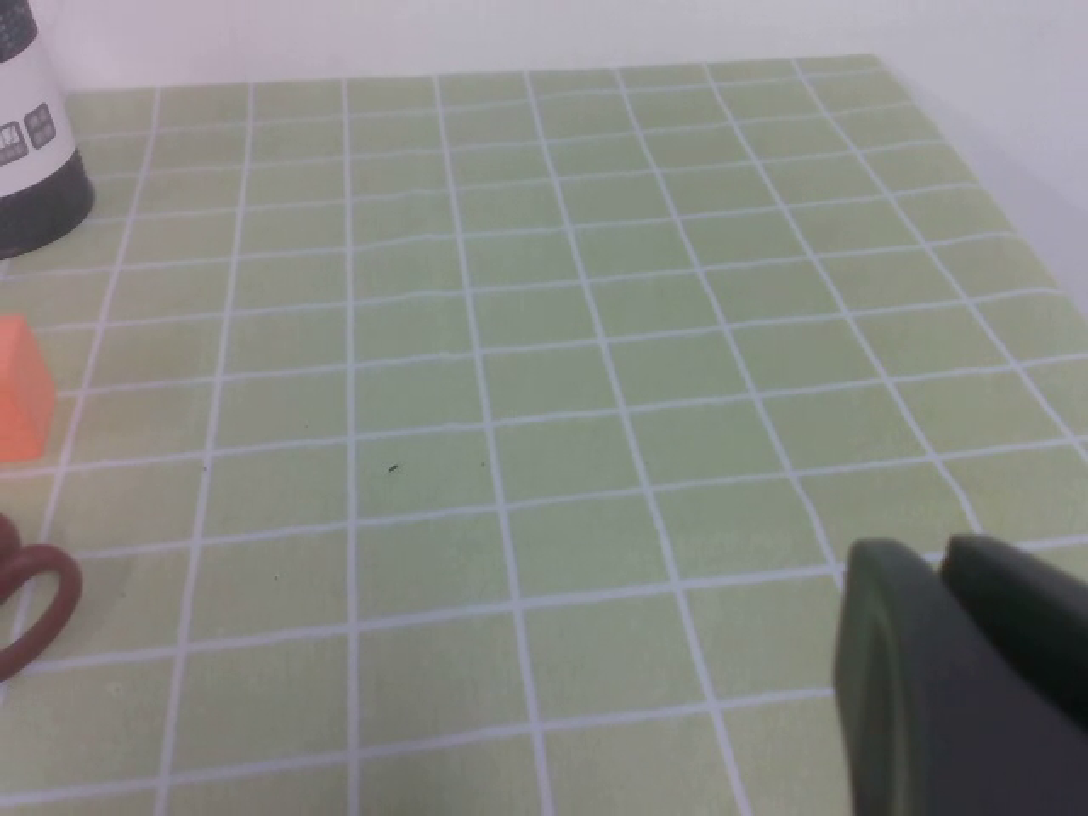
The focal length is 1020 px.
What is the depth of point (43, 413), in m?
0.376
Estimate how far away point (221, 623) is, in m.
0.314
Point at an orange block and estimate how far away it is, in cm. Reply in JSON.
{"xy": [28, 391], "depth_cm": 36.7}
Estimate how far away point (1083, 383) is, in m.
0.423
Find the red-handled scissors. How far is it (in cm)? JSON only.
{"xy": [39, 560], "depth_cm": 32.2}
